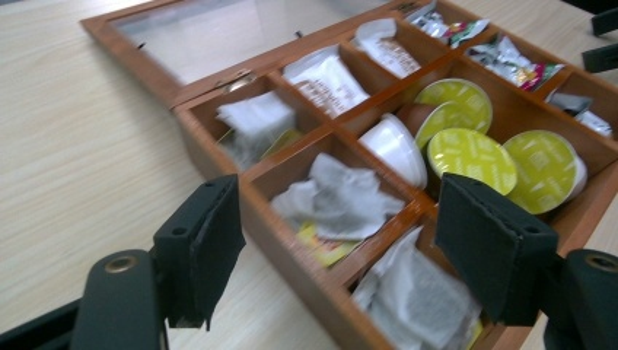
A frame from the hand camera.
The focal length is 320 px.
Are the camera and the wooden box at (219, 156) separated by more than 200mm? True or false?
false

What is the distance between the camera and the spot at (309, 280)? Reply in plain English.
Along the camera's viewing axis, the spot at (309, 280) is 135mm out.

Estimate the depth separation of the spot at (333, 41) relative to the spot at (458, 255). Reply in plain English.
The distance from the camera to the spot at (333, 41) exceeds that to the spot at (458, 255) by 143mm.

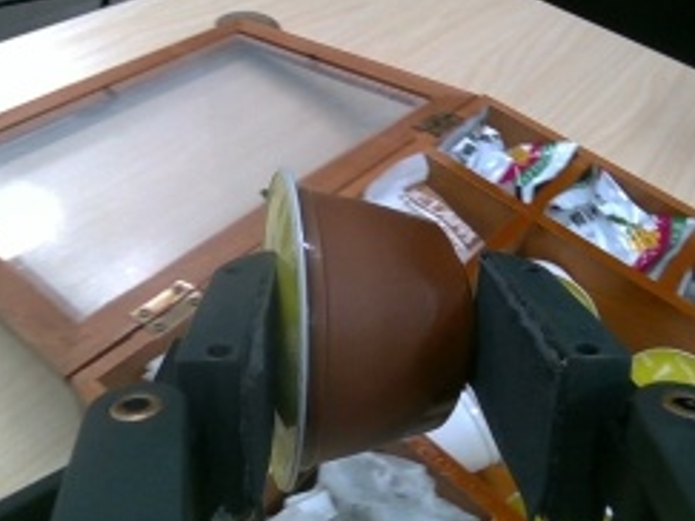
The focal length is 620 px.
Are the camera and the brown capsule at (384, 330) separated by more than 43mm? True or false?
true

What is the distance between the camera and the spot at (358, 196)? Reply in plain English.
Along the camera's viewing axis, the spot at (358, 196) is 272mm out.

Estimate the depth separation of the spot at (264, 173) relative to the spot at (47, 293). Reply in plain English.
The distance from the camera to the spot at (264, 173) exceeds that to the spot at (47, 293) by 117mm.

